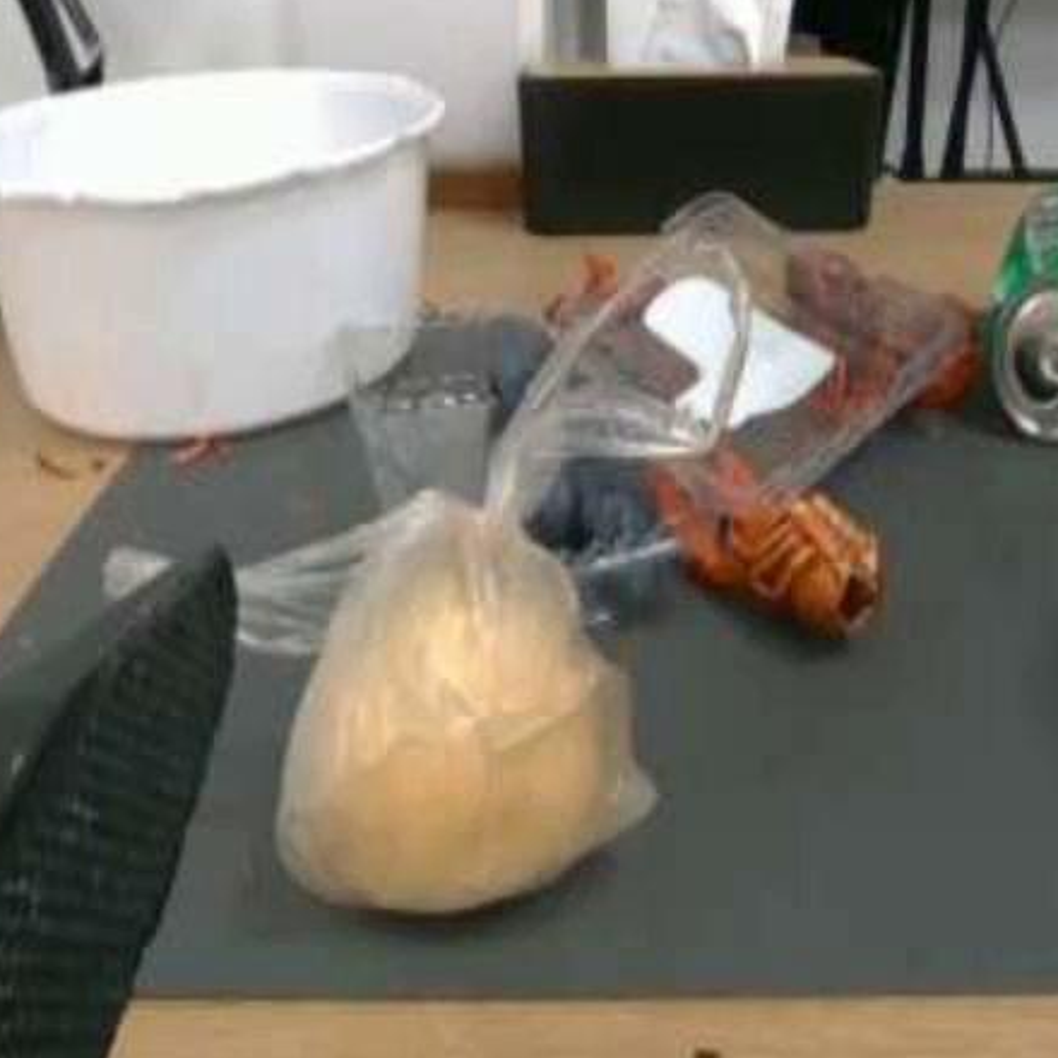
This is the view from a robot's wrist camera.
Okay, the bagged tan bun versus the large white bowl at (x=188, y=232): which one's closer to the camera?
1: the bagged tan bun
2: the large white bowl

1

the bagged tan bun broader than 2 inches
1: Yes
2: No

1

